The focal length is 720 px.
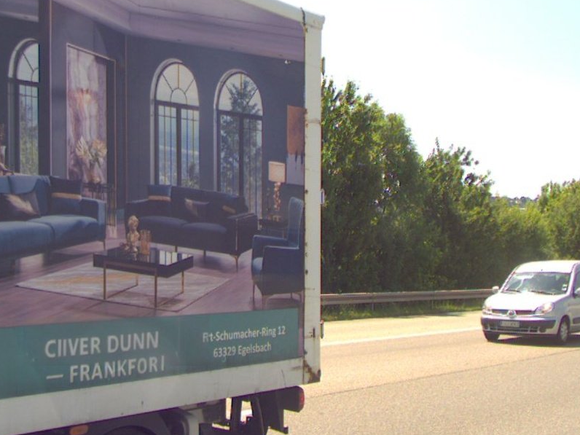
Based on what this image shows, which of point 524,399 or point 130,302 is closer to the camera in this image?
point 130,302

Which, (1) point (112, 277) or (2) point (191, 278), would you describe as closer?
(1) point (112, 277)

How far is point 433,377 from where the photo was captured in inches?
411

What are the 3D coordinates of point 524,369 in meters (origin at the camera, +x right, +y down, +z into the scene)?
(3.42, 2.20, 11.58)

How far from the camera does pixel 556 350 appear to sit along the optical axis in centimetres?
1471

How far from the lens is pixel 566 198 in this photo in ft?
188

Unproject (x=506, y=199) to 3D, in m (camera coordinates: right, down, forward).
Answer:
(11.17, -0.83, 41.69)

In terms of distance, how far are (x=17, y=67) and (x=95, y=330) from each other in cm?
118

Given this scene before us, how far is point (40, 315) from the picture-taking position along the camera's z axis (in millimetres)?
3011

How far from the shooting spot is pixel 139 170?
11.5 feet

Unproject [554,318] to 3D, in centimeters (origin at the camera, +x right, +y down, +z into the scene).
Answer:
(529, 203, 1610)

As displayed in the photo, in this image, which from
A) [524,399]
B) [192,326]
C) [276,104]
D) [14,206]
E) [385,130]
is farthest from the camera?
[385,130]

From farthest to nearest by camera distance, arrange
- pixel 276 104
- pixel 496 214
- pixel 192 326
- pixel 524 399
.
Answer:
1. pixel 496 214
2. pixel 524 399
3. pixel 276 104
4. pixel 192 326

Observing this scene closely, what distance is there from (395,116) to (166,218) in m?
30.5

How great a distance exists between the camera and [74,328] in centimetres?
313

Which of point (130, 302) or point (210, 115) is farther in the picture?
point (210, 115)

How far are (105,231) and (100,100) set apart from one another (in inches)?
23.2

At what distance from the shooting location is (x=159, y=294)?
358cm

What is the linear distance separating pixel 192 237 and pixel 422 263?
30.1 meters

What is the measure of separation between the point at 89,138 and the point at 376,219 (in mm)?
27648

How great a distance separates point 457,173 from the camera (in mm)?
36198

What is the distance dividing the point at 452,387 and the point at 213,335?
21.1ft

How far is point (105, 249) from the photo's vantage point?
10.9 ft
